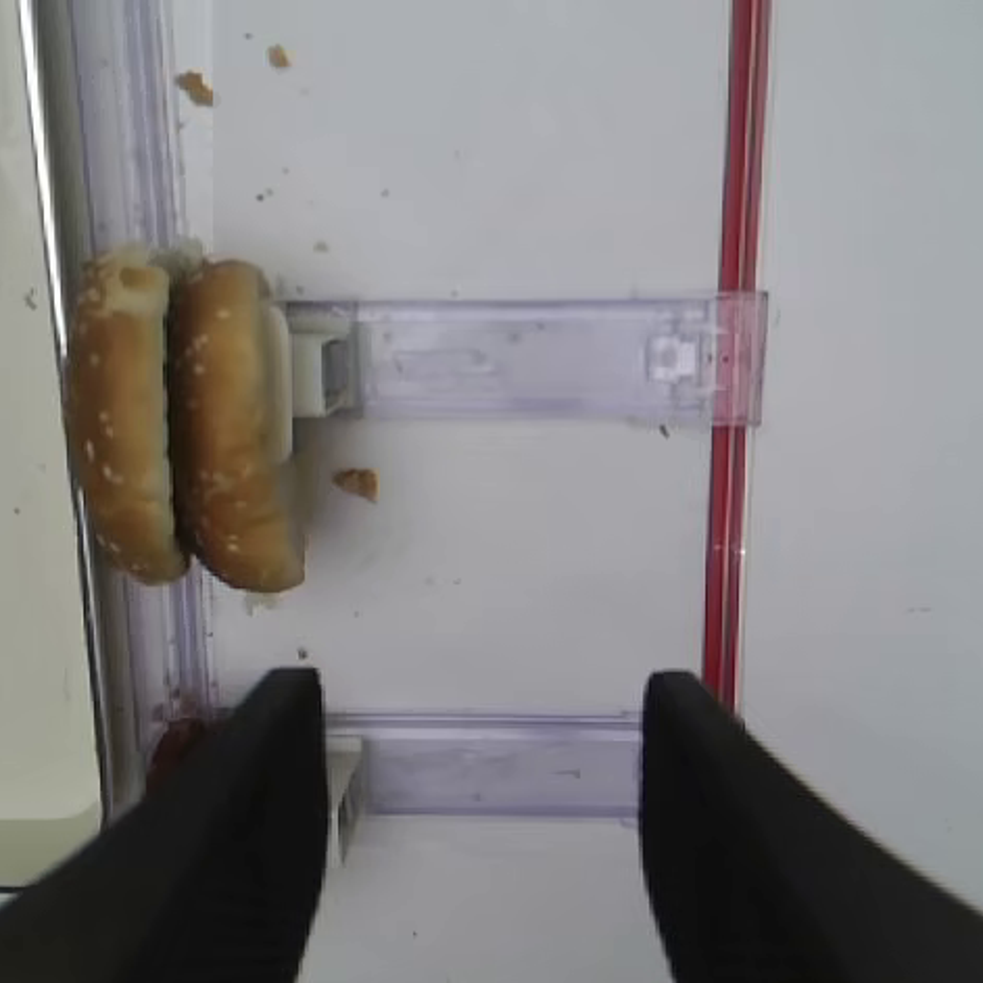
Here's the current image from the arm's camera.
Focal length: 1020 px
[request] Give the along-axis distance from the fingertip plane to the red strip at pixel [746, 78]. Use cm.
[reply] 19.6 centimeters.
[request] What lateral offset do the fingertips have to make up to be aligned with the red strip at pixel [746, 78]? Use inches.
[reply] 2.8 inches to the right.
